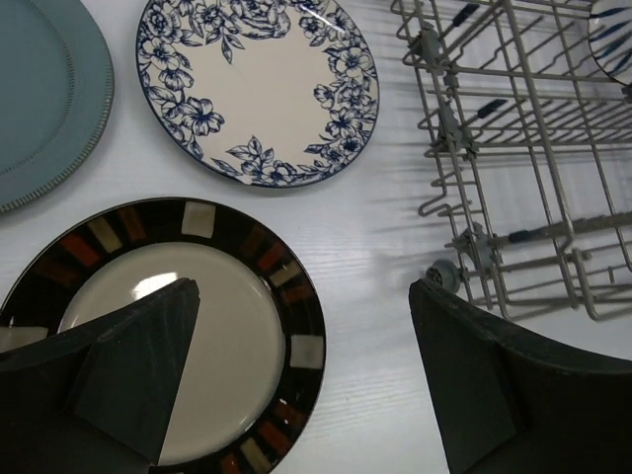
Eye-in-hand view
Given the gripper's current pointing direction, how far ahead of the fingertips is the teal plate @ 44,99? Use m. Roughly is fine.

Roughly 0.18m.

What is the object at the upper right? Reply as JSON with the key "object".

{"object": "dish rack"}

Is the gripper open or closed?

It is open.

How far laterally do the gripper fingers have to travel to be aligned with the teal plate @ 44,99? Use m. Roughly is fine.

Roughly 0.20m left for the teal plate @ 44,99.

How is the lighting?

The scene is somewhat dim, with a bright reflection on one of the plates.

